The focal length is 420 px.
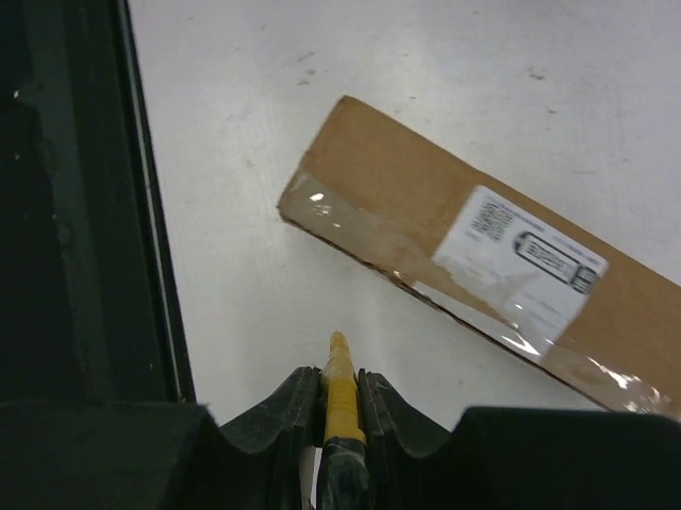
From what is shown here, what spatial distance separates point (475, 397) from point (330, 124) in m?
0.205

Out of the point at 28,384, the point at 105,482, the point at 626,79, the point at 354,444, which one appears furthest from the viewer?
the point at 28,384

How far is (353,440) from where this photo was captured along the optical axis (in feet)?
0.310

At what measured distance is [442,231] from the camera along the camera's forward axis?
8.17 inches

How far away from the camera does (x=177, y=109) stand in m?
0.296

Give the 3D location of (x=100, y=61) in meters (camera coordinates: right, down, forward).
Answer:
(-0.168, -0.136, 0.293)

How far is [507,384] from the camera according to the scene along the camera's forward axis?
0.284 meters

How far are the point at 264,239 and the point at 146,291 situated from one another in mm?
94

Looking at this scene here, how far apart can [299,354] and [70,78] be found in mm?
254

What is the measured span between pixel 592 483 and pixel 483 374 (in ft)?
0.886

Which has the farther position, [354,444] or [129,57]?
[129,57]

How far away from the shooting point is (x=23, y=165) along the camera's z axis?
0.298 metres

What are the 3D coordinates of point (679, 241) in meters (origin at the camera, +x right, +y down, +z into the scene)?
(0.226, -0.008, 0.274)

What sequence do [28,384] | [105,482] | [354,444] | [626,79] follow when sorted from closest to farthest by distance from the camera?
[105,482]
[354,444]
[626,79]
[28,384]

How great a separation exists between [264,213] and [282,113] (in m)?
0.071

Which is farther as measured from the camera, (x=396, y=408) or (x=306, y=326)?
(x=306, y=326)

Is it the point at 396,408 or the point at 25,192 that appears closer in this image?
the point at 396,408

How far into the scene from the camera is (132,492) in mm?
32

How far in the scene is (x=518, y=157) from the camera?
28.0 centimetres

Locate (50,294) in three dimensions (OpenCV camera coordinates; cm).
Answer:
(-20.9, 3.0, 30.1)

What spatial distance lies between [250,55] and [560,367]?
274 millimetres

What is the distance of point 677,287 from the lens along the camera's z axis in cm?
20.7

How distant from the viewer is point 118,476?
3.3 centimetres
